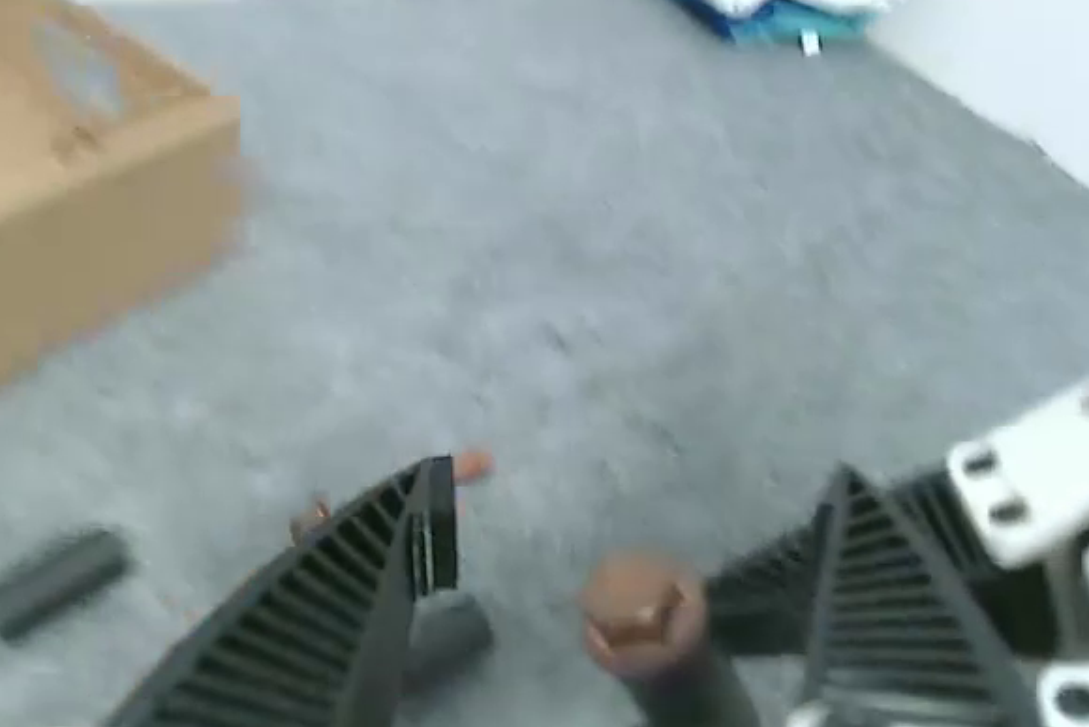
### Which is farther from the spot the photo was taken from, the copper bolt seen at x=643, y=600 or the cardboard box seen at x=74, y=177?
cardboard box

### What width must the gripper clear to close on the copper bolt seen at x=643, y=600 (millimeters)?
19

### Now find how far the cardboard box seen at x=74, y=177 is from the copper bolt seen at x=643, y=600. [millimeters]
220

